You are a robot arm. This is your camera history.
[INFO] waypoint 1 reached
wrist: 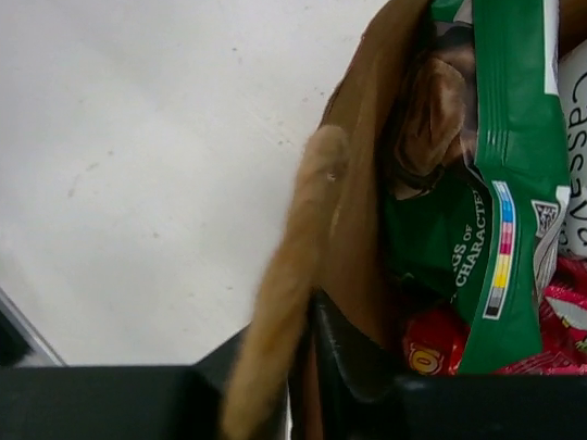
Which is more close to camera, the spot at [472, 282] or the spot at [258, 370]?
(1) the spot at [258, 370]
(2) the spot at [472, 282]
1
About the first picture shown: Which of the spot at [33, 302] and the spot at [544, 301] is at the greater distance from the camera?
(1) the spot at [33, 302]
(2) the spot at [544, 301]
1
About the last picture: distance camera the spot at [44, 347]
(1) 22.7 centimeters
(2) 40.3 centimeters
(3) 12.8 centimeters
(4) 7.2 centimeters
2
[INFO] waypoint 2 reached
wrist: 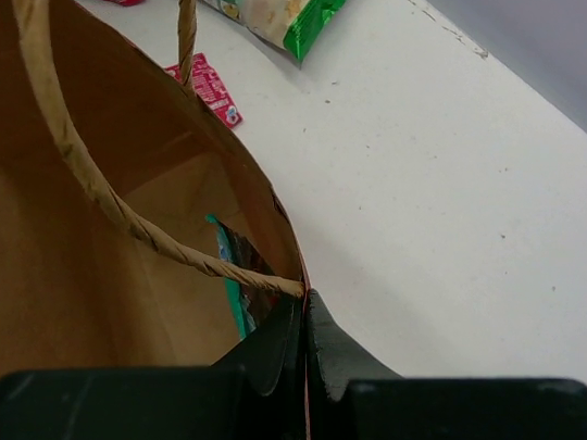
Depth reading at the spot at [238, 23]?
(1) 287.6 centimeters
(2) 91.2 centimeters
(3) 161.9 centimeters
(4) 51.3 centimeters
4
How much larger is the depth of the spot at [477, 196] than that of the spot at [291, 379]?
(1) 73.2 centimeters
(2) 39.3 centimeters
2
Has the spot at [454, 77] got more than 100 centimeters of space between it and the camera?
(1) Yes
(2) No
2
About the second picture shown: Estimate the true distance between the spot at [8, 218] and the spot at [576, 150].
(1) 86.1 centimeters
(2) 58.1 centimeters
2
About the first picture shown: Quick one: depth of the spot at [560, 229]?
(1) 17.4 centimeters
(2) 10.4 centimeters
1
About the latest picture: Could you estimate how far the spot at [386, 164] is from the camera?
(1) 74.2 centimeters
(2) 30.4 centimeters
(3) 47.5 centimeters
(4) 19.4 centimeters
3
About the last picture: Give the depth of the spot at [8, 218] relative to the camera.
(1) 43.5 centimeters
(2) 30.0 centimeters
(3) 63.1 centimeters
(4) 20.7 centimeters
2
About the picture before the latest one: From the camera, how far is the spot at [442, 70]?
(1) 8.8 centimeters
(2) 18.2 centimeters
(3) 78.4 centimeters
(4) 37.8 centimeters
2
